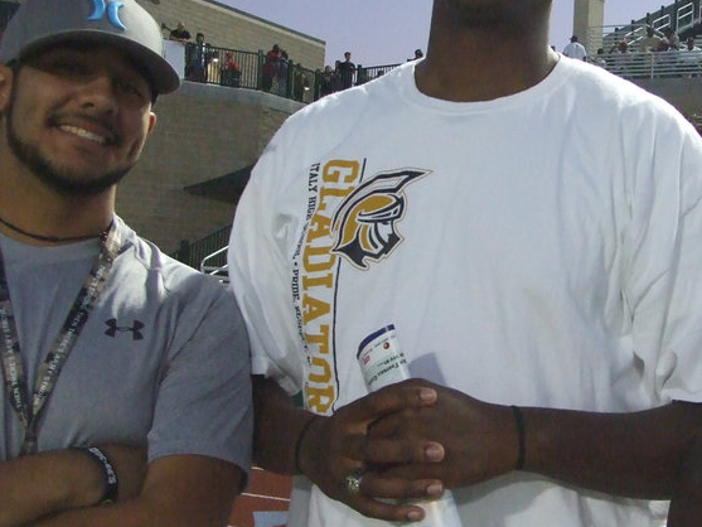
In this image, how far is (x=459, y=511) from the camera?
1858mm

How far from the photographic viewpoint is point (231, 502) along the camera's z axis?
6.81ft

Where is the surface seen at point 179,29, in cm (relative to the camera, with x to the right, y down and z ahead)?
(-395, -545, 2842)

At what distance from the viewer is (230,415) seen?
206 centimetres

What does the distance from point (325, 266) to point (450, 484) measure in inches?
19.4

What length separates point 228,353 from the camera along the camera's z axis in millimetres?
2098

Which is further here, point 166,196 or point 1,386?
point 166,196

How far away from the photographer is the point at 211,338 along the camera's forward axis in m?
2.10

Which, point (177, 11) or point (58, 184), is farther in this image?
point (177, 11)

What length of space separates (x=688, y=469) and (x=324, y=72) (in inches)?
1045

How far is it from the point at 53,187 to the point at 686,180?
108 centimetres

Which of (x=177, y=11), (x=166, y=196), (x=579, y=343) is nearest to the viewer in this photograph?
(x=579, y=343)

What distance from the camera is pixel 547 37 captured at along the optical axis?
2.11m

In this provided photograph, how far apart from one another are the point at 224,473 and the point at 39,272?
1.55 ft

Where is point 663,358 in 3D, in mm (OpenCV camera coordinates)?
(507, 155, 1880)

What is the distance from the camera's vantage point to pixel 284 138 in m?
2.26

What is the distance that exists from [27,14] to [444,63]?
0.74 meters

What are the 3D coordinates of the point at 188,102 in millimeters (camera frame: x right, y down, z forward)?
(-3401, -3402, 25759)

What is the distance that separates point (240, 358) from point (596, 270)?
65 centimetres

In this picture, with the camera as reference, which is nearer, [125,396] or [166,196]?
[125,396]

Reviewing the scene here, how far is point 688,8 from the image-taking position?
32126 mm

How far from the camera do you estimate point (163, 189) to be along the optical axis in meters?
25.3

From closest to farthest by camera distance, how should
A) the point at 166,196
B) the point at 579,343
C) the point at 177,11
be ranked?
the point at 579,343
the point at 166,196
the point at 177,11
